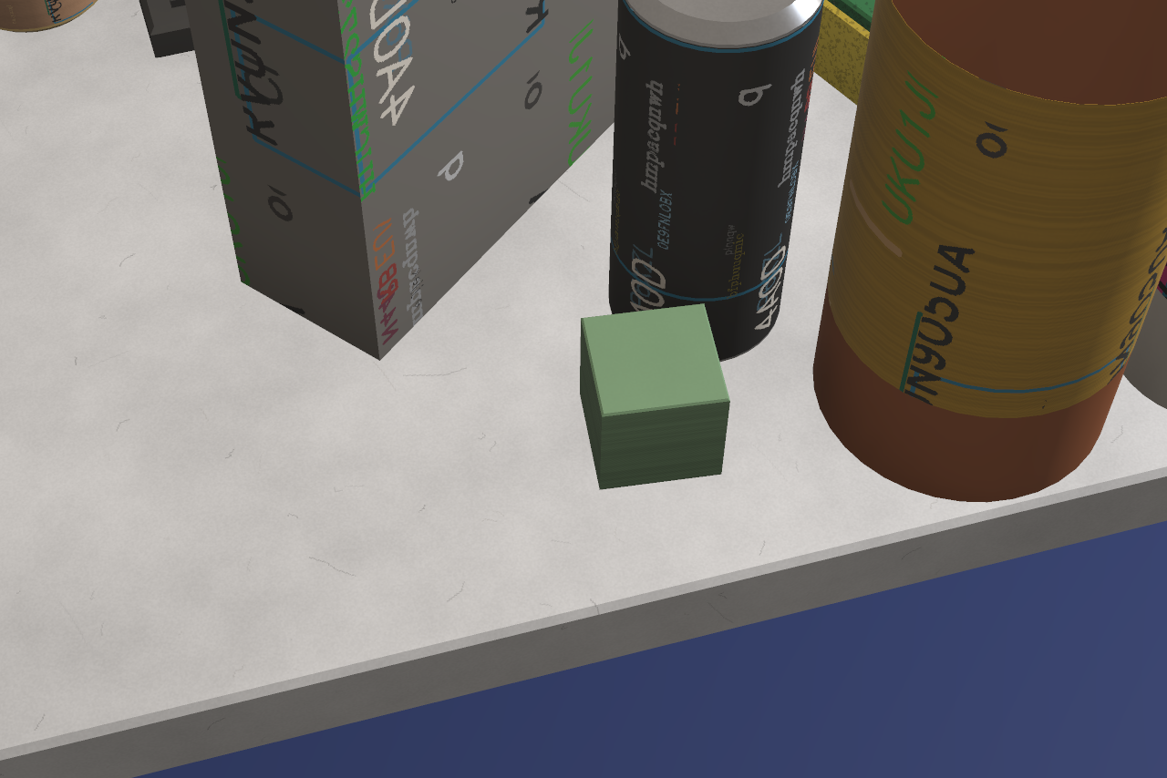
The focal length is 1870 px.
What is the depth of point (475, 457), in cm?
54.6
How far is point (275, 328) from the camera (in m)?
0.575
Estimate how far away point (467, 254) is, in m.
0.584
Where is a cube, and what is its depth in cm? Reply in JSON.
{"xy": [653, 395], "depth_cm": 51.5}
